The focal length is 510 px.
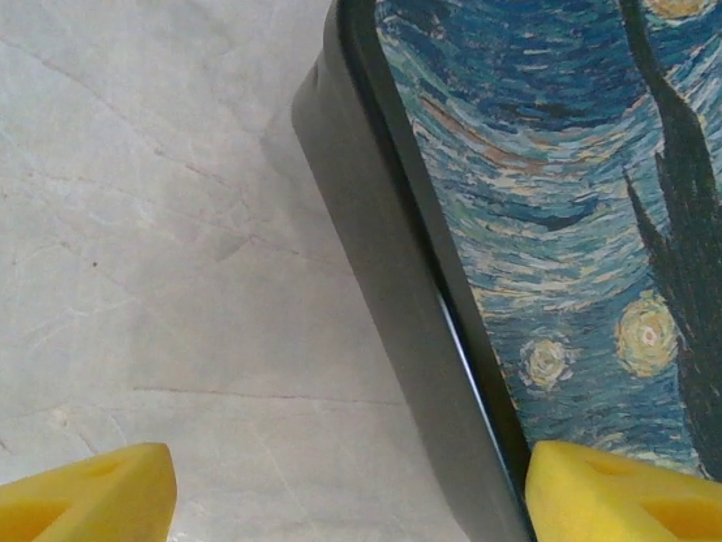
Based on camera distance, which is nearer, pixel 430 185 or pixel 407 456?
pixel 430 185

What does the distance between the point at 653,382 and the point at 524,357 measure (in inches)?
1.29

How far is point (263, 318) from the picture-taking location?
0.532 feet

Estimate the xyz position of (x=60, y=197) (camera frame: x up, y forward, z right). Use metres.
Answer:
(0.021, 0.143, -0.086)

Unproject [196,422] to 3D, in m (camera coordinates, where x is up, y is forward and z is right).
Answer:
(-0.048, 0.161, -0.052)

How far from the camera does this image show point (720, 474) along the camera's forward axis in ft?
0.360

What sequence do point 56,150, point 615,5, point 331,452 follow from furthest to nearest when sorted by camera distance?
point 331,452, point 56,150, point 615,5

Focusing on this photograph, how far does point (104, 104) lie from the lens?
144 mm

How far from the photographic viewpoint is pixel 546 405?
0.309 feet

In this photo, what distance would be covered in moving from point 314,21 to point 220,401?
122mm

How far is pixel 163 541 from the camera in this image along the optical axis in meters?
0.089

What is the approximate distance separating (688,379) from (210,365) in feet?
0.418

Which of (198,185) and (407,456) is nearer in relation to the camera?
(198,185)

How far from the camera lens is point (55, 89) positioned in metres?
0.140

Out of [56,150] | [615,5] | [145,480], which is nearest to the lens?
[145,480]

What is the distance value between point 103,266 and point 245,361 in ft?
0.169

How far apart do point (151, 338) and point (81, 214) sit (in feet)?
0.137

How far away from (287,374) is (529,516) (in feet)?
0.300

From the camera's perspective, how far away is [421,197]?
8.8cm

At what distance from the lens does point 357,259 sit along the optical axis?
15.0 centimetres

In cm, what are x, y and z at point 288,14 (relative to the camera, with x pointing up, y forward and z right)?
(7.7, 15.4, -2.2)

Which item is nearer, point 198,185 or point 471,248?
point 471,248

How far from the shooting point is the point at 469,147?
9.3 centimetres
